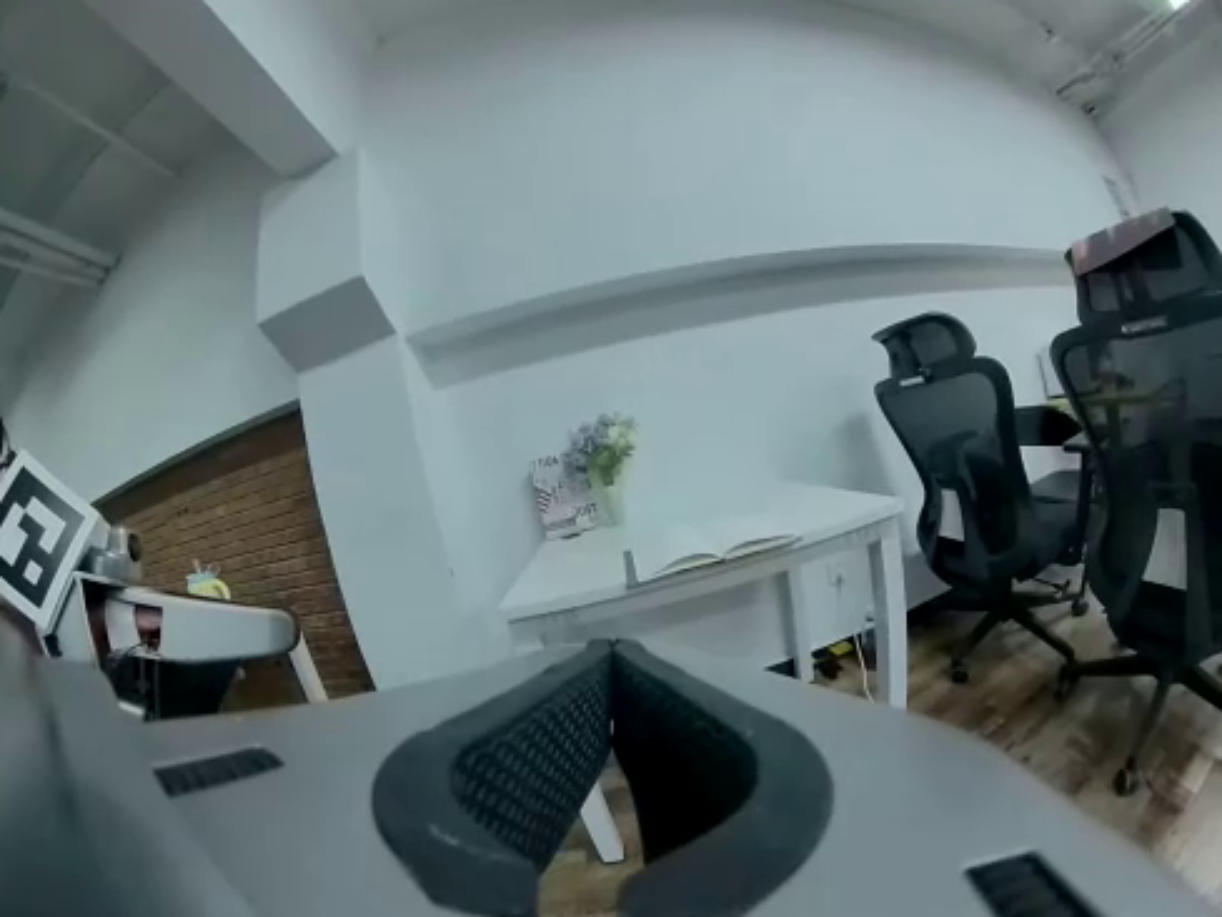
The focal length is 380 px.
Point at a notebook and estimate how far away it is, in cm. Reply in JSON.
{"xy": [674, 557], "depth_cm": 66.1}
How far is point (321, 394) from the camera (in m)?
1.037
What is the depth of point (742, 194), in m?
1.084
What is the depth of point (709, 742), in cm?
6.7
